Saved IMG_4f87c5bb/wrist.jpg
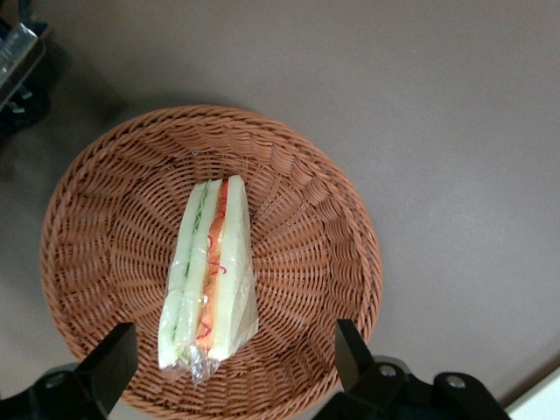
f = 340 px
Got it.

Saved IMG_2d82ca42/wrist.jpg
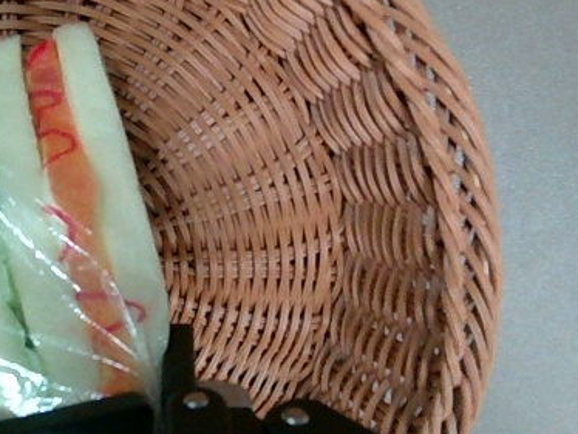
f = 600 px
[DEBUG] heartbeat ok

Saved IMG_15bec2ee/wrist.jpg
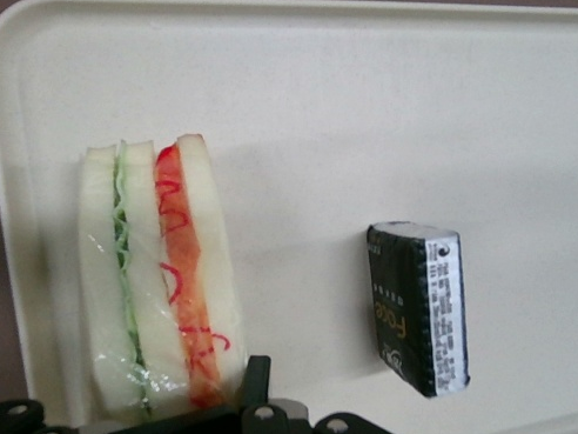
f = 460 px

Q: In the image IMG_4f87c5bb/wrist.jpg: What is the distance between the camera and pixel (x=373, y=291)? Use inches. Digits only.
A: 11.0
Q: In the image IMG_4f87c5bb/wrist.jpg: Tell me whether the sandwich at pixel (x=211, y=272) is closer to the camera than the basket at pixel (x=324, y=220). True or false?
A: True
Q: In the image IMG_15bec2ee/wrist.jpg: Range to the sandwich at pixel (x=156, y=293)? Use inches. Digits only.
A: 5.6
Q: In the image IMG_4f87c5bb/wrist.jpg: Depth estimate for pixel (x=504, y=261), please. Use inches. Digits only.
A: 12.8
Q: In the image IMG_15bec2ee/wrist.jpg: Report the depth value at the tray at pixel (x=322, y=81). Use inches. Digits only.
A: 9.1
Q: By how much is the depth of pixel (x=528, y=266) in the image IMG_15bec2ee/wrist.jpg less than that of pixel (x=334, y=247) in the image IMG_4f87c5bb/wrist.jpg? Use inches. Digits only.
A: 1.8
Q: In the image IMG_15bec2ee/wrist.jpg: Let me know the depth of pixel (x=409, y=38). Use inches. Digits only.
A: 9.4
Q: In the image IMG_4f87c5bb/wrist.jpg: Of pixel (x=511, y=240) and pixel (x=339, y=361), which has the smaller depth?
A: pixel (x=339, y=361)
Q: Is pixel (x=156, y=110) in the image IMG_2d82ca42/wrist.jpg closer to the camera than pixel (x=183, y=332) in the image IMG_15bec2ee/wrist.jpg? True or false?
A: False
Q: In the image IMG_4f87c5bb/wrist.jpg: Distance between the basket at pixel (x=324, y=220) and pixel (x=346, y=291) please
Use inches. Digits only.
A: 2.6
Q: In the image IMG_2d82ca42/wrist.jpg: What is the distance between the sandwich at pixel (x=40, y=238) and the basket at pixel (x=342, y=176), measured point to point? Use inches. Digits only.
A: 4.1
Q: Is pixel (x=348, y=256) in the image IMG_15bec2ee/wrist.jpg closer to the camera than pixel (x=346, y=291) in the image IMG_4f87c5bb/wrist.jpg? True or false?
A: True
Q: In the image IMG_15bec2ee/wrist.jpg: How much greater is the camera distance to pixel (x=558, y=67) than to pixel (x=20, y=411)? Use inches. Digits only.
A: 5.7
